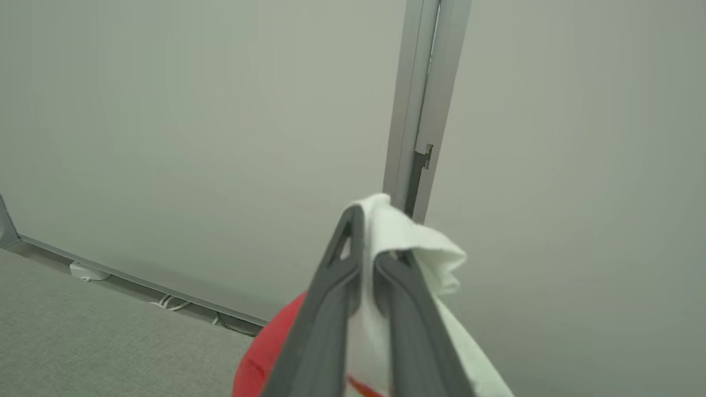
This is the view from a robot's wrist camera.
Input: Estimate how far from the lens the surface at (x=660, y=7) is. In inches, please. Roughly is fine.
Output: 11
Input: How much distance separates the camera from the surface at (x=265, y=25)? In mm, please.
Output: 423
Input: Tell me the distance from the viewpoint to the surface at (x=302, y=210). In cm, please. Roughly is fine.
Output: 52
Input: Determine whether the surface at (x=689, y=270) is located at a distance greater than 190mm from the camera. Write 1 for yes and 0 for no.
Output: 1
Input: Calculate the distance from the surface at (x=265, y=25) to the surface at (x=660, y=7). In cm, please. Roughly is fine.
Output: 42
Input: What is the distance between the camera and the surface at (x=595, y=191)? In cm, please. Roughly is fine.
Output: 37
